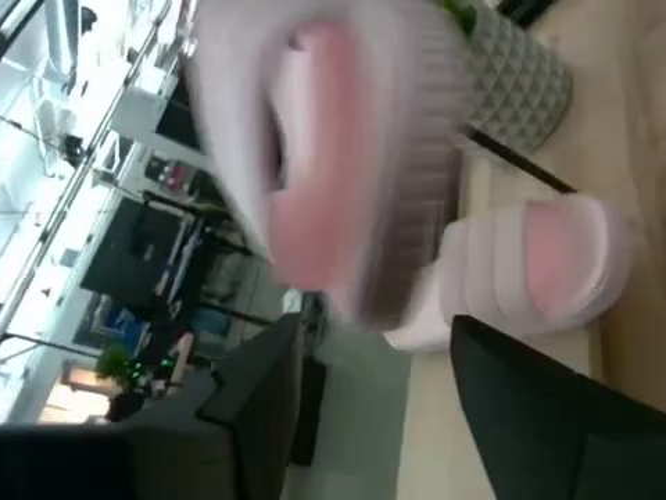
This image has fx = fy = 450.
**Report the depth value at the point at (647, 320). Give it in cm.**
30.5cm

**Work out which of the point at (550, 286) and the point at (394, 413) is closer to the camera.**
the point at (550, 286)

**Which of the point at (573, 43) and the point at (595, 182) is the camera farther from?**
the point at (573, 43)

**In this picture, how far from the camera is the point at (179, 215) (cm)?**
303.2cm

